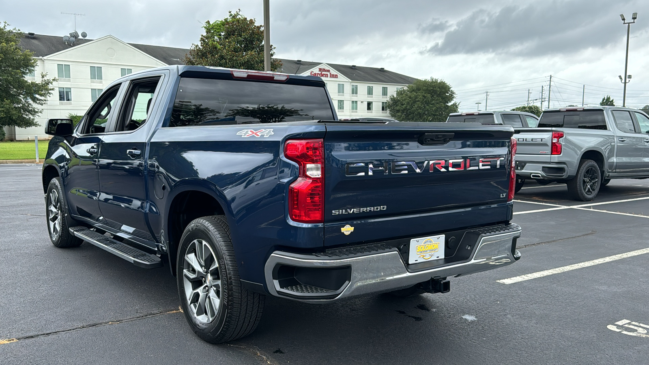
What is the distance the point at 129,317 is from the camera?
153 inches

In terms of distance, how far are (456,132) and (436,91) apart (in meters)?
79.5

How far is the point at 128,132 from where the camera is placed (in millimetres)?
4449

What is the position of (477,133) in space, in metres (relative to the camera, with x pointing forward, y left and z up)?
(3.50, -1.04, 0.33)

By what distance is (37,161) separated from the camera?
2217 centimetres

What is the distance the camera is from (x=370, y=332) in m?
3.64

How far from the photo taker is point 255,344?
11.2 ft

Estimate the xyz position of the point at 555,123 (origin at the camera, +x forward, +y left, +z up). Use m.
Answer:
(11.73, -5.24, 1.34)

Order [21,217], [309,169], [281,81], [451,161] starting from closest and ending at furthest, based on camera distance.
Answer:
[309,169] < [451,161] < [281,81] < [21,217]

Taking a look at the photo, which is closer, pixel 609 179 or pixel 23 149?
pixel 609 179

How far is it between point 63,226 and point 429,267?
4537 millimetres

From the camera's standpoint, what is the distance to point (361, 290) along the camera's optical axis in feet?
9.45

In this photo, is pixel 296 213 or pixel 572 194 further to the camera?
pixel 572 194

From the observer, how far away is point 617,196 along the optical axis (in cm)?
1168

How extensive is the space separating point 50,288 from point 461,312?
3.55m

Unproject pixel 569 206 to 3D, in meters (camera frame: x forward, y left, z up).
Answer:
(9.95, -4.73, -0.46)

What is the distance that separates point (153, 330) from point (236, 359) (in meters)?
0.81

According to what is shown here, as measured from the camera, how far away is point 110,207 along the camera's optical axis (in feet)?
15.4

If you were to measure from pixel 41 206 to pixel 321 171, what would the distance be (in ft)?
27.6

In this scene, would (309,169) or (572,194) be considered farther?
(572,194)

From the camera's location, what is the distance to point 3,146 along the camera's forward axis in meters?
37.1

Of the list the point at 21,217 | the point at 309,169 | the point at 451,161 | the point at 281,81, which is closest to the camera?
the point at 309,169

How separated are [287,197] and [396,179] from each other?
69 cm
